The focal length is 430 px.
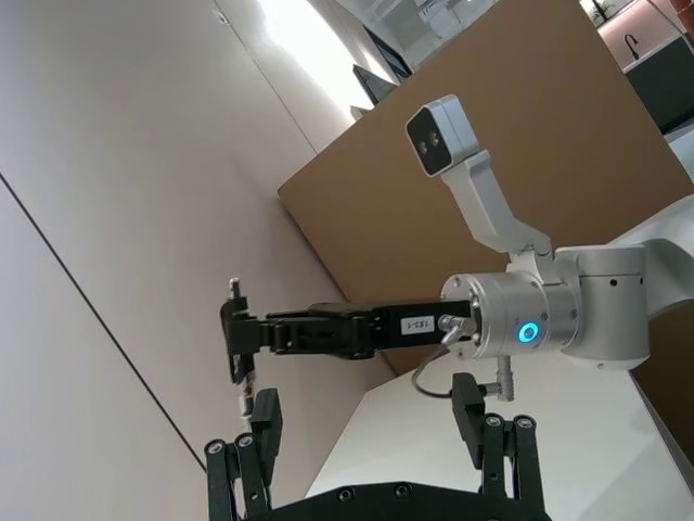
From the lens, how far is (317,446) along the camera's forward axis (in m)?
0.77

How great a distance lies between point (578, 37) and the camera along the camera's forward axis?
0.67 metres

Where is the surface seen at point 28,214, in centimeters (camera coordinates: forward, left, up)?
(52.5, 39.7, 4.9)

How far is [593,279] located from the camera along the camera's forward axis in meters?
0.30

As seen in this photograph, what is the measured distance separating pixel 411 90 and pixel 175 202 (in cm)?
46.9

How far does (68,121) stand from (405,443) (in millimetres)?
695

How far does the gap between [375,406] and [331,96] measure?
1075 mm

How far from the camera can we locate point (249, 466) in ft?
0.49

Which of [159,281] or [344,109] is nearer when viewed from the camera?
[159,281]

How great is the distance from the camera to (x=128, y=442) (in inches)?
20.40

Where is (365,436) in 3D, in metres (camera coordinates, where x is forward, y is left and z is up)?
(0.765, -0.031, -0.328)

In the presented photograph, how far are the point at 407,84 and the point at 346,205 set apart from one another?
0.27 metres

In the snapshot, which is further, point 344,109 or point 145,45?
point 344,109

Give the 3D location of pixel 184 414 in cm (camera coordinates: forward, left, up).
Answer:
(59.5, 23.0, -22.4)

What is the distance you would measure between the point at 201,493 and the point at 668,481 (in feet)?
1.71

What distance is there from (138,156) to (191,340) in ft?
1.03

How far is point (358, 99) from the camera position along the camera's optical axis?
170.7cm

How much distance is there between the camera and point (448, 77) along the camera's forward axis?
0.76 m

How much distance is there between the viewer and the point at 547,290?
285 millimetres

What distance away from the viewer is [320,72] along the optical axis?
1502mm

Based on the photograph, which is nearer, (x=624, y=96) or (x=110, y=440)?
(x=110, y=440)

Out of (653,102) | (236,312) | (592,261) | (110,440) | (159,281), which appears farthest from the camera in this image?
(653,102)

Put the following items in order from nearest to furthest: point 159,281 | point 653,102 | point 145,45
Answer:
1. point 159,281
2. point 145,45
3. point 653,102
